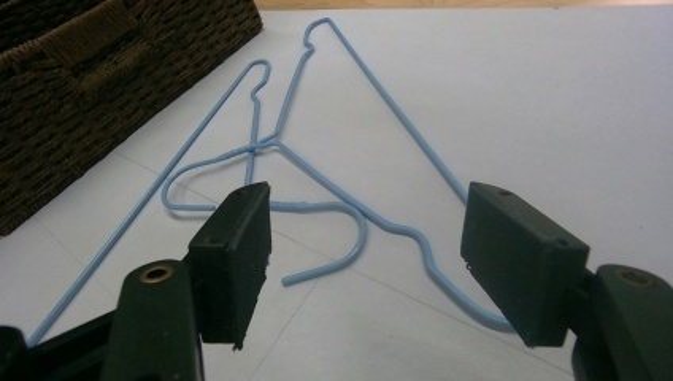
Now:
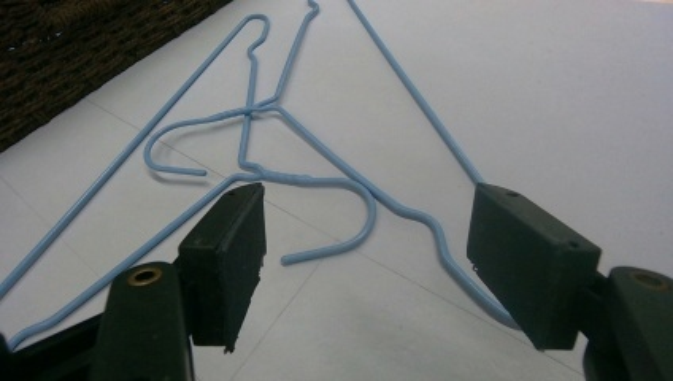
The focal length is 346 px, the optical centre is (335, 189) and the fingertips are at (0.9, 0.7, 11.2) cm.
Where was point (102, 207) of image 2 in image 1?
[127, 246]
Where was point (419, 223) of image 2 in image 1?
[407, 237]
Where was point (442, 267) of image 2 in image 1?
[428, 277]
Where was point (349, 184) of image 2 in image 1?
[343, 207]
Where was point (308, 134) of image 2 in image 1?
[304, 164]
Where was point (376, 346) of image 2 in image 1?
[369, 356]
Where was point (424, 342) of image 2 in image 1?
[413, 349]
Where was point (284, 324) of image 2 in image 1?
[286, 340]
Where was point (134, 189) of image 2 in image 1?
[154, 228]
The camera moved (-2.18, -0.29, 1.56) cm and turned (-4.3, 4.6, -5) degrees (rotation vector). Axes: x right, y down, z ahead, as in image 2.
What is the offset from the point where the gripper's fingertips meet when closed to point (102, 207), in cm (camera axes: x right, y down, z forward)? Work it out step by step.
In image 1: (127, 246)
Lens distortion: small
Without the rotation = (127, 246) rotated by (4.3, -4.6, 5) degrees = (86, 202)
Disparity in x = 86 − 102 = -16 px
Pixels from centre = 86 − 335 = -249 px
Depth = (focal length × move right − pixels from centre × move ahead) ÷ disparity = (346 × (-2.18) − (-249) × 1.56) ÷ (-16) = (-754.28 − (-388.44)) ÷ (-16) = -365.84 ÷ (-16) = 22.9 cm
Right of the camera ≈ -15.6 cm
Down from the camera ≈ 1.2 cm
From the fingertips = (right, down, depth) − fingertips = (-15.6, 1.2, 22.9) − (0.9, 0.7, 11.2) = (-16.5, 0.5, 11.7) cm
Between the fingers? no
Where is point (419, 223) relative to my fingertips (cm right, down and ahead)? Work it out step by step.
In image 1: (407, 237)
Lens distortion: small
Without the rotation = (407, 237) rotated by (4.3, -4.6, 5) degrees = (375, 215)
Disparity in x = 375 − 419 = -44 px
Pixels from centre = 375 − 335 = 40 px
Depth = (focal length × move right − pixels from centre × move ahead) ÷ disparity = (346 × (-2.18) − 40 × 1.56) ÷ (-44) = (-754.28 − 62.4) ÷ (-44) = -816.68 ÷ (-44) = 18.6 cm
Right of the camera = (x − centre x) × depth ÷ focal length = (419 − 335) × 18.6 ÷ 346 = 4.5 cm
Down from the camera = (y − centre y) × depth ÷ focal length = (223 − 189) × 18.6 ÷ 346 = 1.8 cm
From the fingertips = (right, down, depth) − fingertips = (4.5, 1.8, 18.6) − (0.9, 0.7, 11.2) = (3.6, 1.1, 7.4) cm
Between the fingers? no
